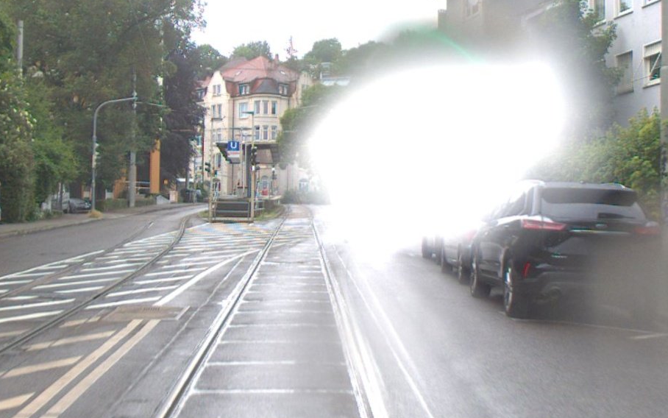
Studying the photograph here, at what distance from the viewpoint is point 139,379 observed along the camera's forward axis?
9.72 m

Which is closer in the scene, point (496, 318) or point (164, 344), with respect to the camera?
point (164, 344)

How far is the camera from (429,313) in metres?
15.3

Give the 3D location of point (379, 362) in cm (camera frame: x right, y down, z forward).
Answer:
(42, 135, 1105)

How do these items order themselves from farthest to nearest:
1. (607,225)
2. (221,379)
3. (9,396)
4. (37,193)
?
(37,193) → (607,225) → (221,379) → (9,396)

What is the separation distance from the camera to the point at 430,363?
35.6 ft

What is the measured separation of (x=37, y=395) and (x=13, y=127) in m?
44.4

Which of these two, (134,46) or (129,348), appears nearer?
(129,348)

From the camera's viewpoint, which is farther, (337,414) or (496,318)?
(496,318)

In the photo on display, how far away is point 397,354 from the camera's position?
11465 mm

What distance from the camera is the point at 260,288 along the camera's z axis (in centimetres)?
1842

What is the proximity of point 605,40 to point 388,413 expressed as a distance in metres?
36.3

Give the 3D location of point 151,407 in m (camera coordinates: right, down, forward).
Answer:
(-1.31, 1.36, 8.54)

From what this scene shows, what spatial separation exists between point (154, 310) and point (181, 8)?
5987cm

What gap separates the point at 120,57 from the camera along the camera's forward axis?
74563 millimetres

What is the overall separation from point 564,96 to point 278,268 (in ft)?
71.2

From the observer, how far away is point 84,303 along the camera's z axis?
52.9ft

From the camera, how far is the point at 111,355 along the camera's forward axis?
37.0 ft

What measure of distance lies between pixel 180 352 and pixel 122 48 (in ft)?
213

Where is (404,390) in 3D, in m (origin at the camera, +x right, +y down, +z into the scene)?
(0.55, 1.35, 9.32)

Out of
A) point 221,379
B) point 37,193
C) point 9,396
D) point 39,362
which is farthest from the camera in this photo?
point 37,193

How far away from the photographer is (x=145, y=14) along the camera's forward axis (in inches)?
2903

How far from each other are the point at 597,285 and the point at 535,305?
1.00 metres
